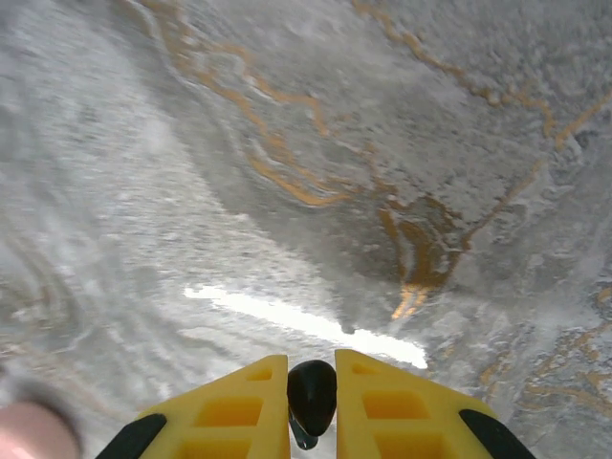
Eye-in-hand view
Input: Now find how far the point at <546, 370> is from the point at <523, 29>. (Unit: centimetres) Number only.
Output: 9.2
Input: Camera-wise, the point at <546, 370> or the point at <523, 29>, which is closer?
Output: point at <523, 29>
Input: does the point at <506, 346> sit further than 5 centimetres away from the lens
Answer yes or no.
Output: Yes.
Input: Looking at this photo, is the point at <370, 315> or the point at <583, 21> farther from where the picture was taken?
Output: point at <370, 315>
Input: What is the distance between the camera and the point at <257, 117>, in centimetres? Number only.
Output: 11.1
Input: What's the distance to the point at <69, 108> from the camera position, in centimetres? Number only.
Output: 13.0
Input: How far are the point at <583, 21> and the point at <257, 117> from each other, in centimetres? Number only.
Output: 8.3
